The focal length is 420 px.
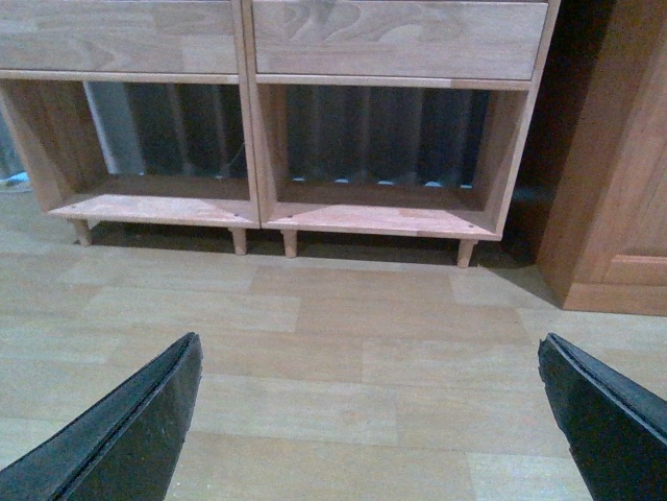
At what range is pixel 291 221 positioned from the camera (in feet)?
3.565

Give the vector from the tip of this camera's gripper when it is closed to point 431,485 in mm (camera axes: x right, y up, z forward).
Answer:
(140, -324, 517)

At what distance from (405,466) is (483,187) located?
2.411 ft

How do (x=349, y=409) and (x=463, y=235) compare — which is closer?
(x=349, y=409)

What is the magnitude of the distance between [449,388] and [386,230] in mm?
435

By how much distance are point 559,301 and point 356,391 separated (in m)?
0.552

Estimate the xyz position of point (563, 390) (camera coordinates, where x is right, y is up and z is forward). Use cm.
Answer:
(5.1, -3.0, 9.1)

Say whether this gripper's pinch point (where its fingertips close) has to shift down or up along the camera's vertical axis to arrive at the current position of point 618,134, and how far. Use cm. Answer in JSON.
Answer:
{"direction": "up", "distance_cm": 24.9}

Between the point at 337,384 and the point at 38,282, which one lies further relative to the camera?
the point at 38,282

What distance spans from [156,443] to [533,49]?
94.0cm

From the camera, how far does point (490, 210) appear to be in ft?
3.448

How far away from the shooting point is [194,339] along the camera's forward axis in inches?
3.75

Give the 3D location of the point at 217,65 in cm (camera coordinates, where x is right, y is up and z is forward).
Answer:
(-24.1, 39.4, 85.7)

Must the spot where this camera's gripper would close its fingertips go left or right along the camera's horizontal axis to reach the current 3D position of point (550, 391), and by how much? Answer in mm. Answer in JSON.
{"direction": "right", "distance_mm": 43}

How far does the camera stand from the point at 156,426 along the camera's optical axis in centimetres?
8.0

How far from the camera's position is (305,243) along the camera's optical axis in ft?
4.002

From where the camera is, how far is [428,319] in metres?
0.935

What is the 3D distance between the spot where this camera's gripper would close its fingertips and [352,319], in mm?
844

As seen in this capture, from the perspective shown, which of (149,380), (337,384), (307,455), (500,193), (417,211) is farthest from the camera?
(417,211)

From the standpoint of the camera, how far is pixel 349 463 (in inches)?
25.42

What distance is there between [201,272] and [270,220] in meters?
0.225

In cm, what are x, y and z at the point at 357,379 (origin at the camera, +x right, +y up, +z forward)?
(4.7, -23.6, 78.7)

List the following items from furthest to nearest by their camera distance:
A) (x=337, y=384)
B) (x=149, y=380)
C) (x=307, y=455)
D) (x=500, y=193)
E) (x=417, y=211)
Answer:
1. (x=417, y=211)
2. (x=500, y=193)
3. (x=337, y=384)
4. (x=307, y=455)
5. (x=149, y=380)

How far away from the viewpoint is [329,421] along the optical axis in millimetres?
709

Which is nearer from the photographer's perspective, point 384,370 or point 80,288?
point 384,370

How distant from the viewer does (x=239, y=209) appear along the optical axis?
112.1 centimetres

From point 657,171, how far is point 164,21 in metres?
0.999
